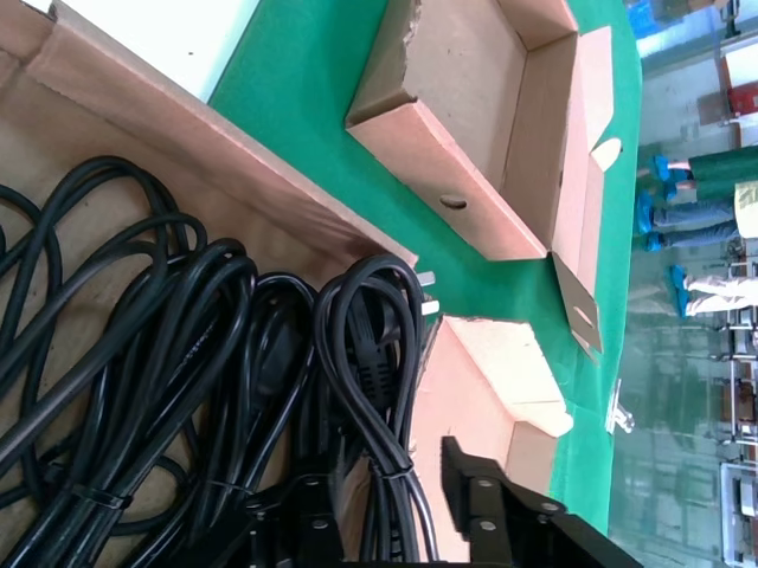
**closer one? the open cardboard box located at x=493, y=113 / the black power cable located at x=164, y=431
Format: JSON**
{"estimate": "black power cable"}

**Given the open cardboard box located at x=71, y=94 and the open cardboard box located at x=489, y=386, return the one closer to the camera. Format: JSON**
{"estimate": "open cardboard box located at x=71, y=94"}

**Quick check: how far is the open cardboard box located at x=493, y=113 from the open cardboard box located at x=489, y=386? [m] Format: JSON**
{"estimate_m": 0.236}

